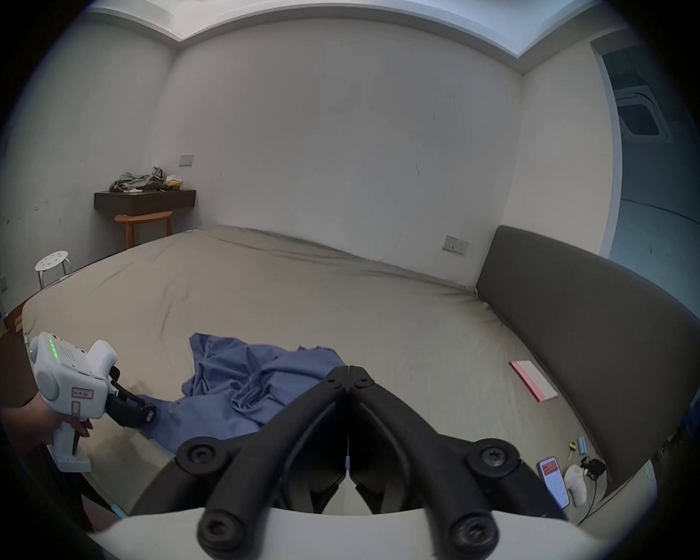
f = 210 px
Estimate how far from the lens the spot at pixel (321, 205) is. In m, please. Just the number. -> 1.31
How far away from the viewer does the spot at pixel (484, 135) sit (m)? Just the number. -> 1.02
From where the camera stands, is the spot at pixel (413, 365) or the spot at pixel (339, 233) closer? -> spot at pixel (413, 365)
the camera and the spot at pixel (351, 254) more than 3m apart? True or false? -> false
